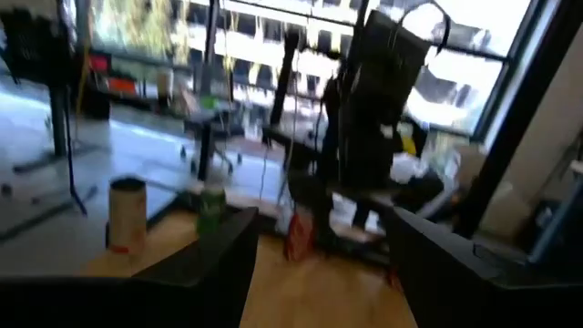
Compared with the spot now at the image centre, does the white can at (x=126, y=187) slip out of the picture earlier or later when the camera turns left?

Later.

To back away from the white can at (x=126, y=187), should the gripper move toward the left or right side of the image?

Right.

